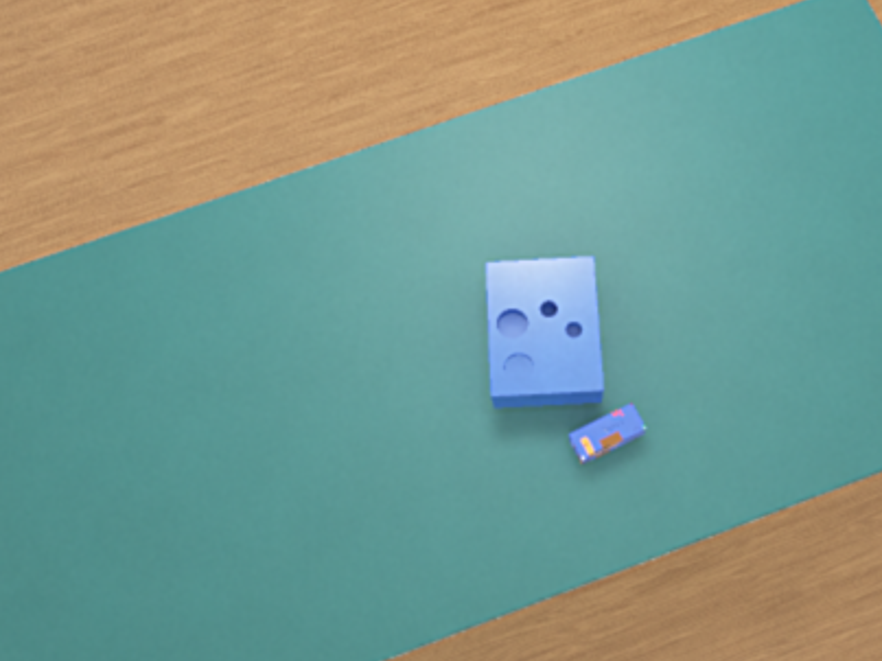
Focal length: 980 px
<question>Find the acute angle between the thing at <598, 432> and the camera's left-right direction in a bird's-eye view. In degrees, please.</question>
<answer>25</answer>
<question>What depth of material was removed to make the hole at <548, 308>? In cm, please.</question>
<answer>2.1</answer>
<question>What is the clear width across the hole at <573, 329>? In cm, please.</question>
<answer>1.7</answer>
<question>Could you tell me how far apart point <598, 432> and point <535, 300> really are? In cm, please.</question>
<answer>14.1</answer>
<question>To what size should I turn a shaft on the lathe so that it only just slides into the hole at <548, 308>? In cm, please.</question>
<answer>1.8</answer>
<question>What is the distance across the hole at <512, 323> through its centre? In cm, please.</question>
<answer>3.1</answer>
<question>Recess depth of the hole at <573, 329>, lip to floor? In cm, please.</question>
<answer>1.5</answer>
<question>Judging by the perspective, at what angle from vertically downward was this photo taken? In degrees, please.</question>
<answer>19</answer>
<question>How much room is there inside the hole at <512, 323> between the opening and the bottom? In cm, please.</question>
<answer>1.4</answer>
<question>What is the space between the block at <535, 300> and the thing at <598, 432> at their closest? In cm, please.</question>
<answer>1.8</answer>
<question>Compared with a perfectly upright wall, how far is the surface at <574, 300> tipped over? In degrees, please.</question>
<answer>90</answer>
